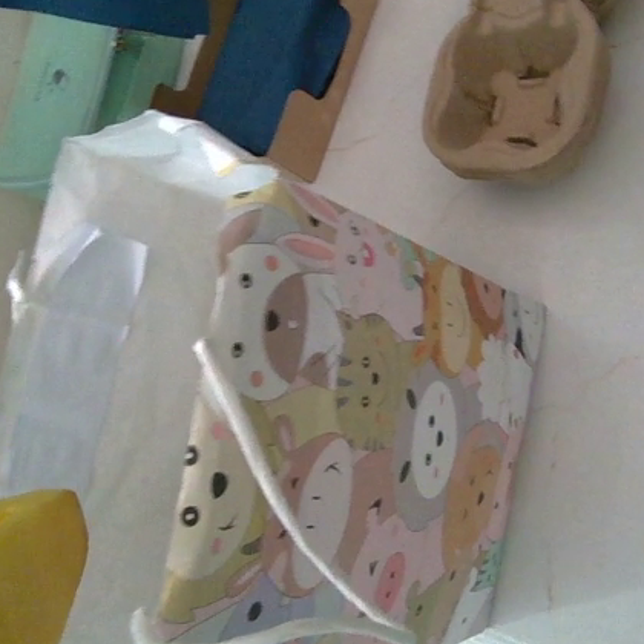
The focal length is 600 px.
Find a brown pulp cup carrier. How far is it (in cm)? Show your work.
Pixel: (523, 68)
Opposite edges: (449, 34), (609, 70)
Size in the image = √((609 - 449)² + (70 - 34)²) = 164 px
True size ≈ 10.3 cm
Depth = focal length × true size / size in the image = 600 × 10.3 / 164 = 37.7 cm
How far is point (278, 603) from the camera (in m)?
0.195
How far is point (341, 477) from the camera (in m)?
0.215
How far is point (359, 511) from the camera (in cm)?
22.4
